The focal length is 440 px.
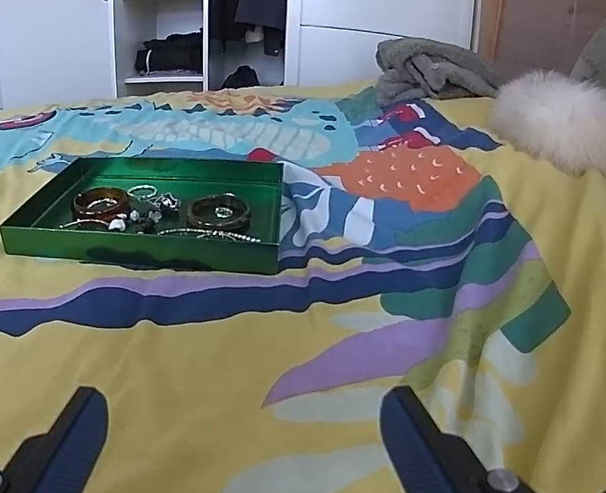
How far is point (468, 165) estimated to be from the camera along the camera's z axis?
530mm

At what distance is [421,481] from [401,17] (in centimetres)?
176.5

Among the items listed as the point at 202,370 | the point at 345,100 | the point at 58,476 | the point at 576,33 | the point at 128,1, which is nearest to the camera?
the point at 58,476

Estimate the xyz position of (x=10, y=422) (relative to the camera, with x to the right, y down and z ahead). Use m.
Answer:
(-0.192, 0.117, 0.230)

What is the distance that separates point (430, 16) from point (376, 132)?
1.04 meters

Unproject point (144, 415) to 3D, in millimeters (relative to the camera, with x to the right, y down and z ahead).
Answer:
(-101, 110, 258)

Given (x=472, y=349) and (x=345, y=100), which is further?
(x=345, y=100)

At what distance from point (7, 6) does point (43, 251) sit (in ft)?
8.19

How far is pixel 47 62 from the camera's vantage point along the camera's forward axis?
81.65 inches

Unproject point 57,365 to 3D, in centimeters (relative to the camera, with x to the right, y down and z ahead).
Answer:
(-18.0, 8.8, 28.2)

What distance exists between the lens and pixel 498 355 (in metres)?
0.29

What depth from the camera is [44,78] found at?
6.944ft

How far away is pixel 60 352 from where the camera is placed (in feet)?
0.96

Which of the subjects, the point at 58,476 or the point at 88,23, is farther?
the point at 88,23

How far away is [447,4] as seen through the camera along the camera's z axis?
1.50 meters

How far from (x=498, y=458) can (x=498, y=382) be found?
6.0 centimetres

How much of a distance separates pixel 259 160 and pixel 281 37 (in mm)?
1360

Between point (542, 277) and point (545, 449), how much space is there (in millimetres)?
157

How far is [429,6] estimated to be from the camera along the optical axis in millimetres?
1502

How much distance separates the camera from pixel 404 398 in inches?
4.05

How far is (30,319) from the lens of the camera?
0.32 metres

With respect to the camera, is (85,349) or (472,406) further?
(85,349)

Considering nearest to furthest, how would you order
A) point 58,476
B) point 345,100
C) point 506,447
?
point 58,476, point 506,447, point 345,100
